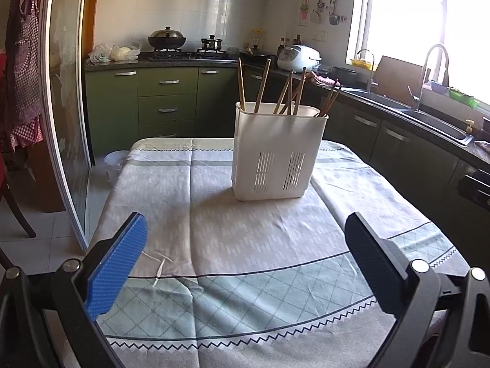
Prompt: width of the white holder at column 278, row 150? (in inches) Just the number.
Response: 5.5

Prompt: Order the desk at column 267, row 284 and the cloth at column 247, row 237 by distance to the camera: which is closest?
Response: desk

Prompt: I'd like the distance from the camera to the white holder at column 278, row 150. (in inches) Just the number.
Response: 14.7

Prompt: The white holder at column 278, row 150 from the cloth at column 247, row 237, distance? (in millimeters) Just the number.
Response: 140

